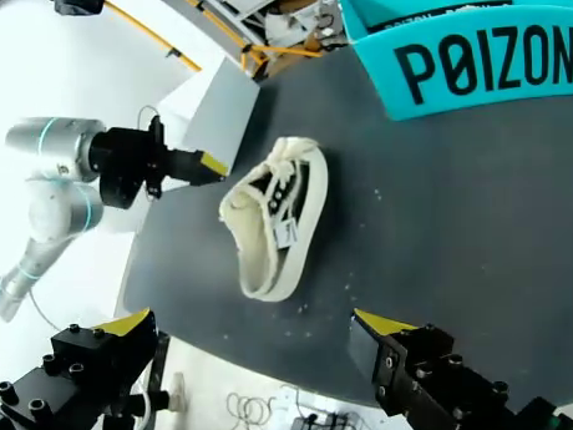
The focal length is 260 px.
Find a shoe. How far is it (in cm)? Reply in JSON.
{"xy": [270, 211], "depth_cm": 33.6}
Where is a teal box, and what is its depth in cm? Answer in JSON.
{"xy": [431, 57], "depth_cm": 21.9}
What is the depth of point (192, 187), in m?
0.682
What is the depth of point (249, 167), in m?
0.547
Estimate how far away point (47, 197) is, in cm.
29.5
